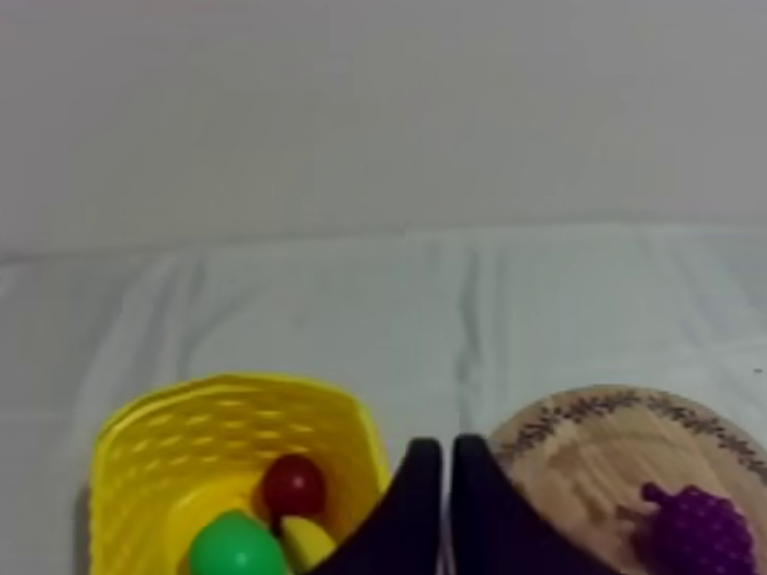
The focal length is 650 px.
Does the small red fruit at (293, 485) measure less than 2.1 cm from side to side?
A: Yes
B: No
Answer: B
